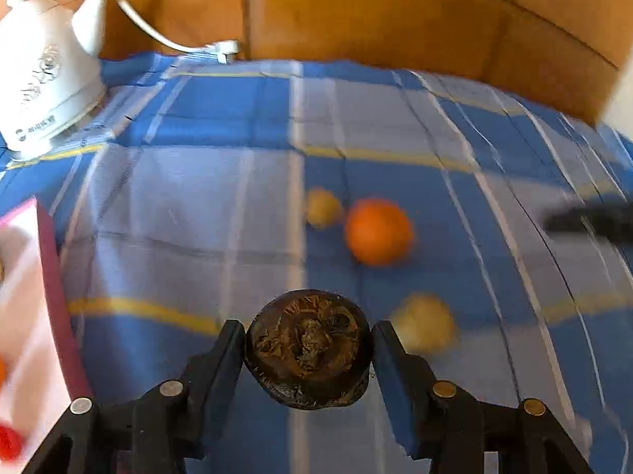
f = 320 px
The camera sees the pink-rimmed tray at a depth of 13.8 cm.
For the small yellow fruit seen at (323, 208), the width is 2.4 cm.
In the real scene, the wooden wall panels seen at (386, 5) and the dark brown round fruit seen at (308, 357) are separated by 46.1 cm, point to point.
